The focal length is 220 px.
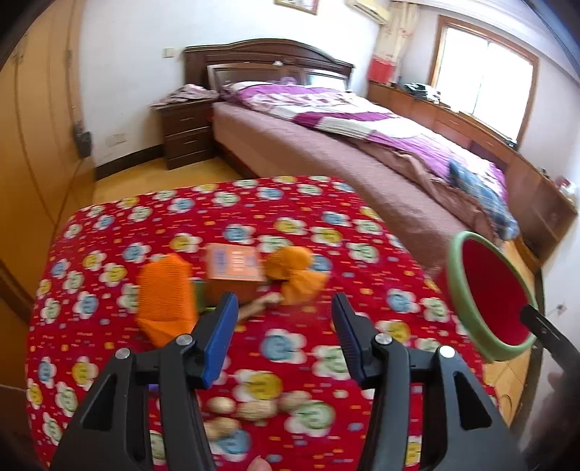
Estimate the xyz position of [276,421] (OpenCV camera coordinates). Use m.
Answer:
(-0.009, 0.149, 0.136)

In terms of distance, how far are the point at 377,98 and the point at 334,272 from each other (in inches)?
134.29

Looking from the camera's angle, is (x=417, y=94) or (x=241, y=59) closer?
(x=241, y=59)

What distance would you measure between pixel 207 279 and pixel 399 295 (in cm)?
21.3

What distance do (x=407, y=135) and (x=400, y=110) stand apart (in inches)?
73.31

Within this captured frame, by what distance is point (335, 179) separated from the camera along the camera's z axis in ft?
1.42

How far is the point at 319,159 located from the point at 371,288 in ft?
2.27

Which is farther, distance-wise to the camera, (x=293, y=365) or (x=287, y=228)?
(x=287, y=228)

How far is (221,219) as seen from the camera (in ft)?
1.01

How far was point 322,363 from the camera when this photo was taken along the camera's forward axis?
0.18 m

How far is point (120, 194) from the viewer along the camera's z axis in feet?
4.08

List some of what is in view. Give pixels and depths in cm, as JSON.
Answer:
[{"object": "orange box", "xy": [233, 266], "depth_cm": 19.3}, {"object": "crumpled orange wrapper", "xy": [293, 271], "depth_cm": 23.6}, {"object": "dark nightstand", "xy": [185, 134], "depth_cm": 141.0}, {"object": "red flowered cloth", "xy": [290, 210], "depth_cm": 33.8}]

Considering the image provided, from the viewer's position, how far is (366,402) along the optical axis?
5.89 inches

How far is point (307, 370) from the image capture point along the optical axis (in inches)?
6.78

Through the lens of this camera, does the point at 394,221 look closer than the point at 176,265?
No

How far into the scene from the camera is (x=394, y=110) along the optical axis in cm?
248.2

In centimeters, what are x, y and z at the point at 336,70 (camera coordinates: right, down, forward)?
(61.2, -208.6, 212.6)

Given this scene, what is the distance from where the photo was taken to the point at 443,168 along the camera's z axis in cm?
69.4
